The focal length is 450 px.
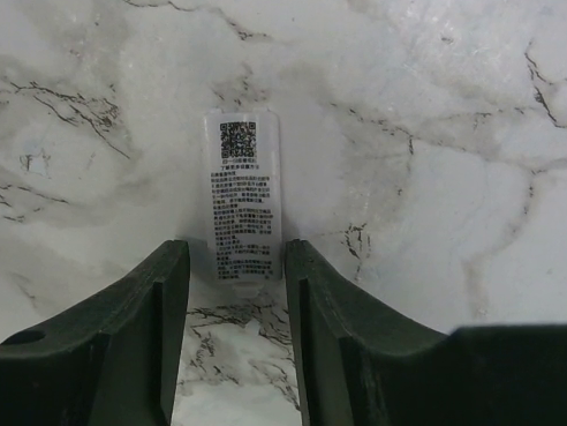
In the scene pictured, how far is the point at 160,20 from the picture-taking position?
12.1 centimetres

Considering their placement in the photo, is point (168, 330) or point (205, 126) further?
point (205, 126)

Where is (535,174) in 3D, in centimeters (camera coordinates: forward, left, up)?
(14.4, -7.8, 1.2)

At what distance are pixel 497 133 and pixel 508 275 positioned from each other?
5.2 cm

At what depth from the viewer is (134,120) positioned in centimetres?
13.3

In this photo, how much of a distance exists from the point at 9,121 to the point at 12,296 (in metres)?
0.07

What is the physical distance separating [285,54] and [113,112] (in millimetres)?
54

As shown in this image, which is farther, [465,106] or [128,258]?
[128,258]

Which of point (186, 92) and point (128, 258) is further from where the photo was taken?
point (128, 258)

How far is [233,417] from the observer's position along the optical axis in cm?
19.0

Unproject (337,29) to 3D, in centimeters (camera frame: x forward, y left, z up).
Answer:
(12.3, -1.5, 5.1)

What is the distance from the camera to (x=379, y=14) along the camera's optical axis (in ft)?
0.40

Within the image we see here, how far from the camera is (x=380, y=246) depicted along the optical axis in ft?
0.51

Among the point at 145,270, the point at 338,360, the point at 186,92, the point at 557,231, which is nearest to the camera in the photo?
the point at 338,360

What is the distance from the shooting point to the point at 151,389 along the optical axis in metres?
0.09

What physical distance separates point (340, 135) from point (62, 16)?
86 mm

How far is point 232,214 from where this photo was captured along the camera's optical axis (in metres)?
0.14

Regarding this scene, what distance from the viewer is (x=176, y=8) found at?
0.393 ft

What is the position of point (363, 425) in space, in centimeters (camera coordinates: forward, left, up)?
(6.0, -1.0, -2.7)

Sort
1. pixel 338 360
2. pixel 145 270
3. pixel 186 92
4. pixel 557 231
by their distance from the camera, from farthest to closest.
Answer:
pixel 557 231 > pixel 186 92 > pixel 145 270 > pixel 338 360

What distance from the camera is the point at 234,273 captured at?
5.87 inches

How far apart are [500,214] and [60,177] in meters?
0.14

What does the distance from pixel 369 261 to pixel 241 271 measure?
0.144 feet
